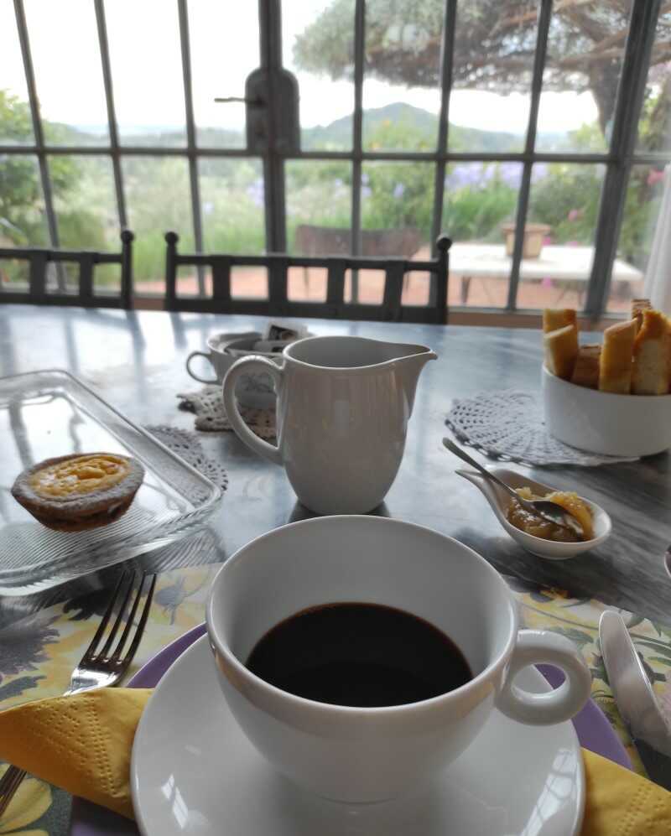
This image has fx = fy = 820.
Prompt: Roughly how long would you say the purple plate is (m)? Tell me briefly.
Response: A ruler laid along the purple plate would read about 0.196 m.

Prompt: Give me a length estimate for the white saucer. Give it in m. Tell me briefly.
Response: The actual length of the white saucer is close to 0.152 m.

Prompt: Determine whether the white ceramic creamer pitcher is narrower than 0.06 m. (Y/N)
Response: N.

